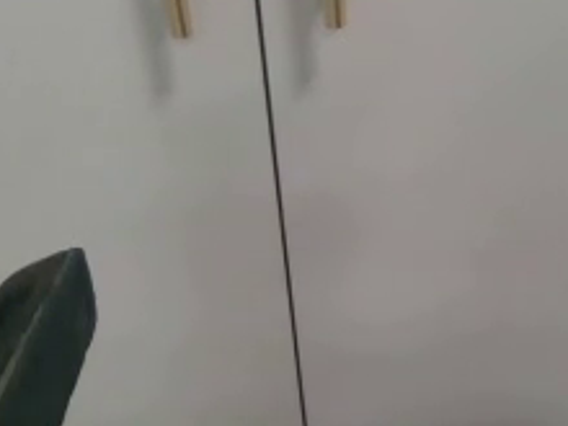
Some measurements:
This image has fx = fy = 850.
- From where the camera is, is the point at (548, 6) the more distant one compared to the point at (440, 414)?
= no
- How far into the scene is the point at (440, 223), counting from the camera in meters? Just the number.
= 0.562
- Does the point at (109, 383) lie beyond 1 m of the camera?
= no
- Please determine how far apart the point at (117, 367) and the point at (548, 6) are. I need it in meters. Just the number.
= 0.380
